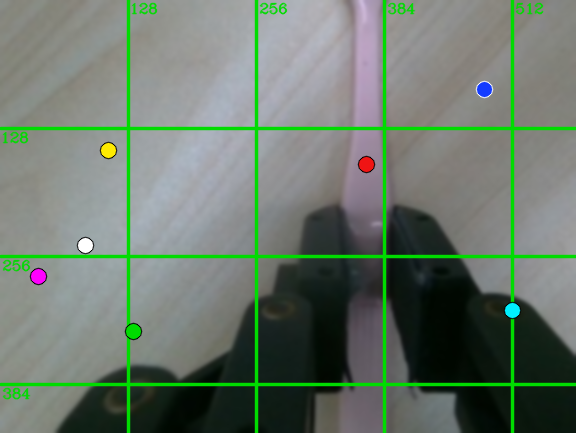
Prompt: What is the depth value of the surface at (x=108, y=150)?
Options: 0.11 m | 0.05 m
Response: 0.11 m

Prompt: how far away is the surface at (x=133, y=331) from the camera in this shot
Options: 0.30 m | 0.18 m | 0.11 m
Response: 0.11 m

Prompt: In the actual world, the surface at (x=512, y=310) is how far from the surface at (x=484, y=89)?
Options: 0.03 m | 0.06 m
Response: 0.06 m

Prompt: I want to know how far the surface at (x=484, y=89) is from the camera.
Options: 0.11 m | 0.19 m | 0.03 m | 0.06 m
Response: 0.11 m

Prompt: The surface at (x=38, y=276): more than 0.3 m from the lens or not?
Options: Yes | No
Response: No

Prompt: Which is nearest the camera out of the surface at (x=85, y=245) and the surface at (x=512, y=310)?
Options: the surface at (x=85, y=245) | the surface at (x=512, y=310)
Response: the surface at (x=512, y=310)

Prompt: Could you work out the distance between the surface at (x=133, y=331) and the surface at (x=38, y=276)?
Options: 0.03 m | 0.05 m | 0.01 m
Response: 0.03 m

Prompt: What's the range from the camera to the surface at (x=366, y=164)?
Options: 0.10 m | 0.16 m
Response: 0.10 m

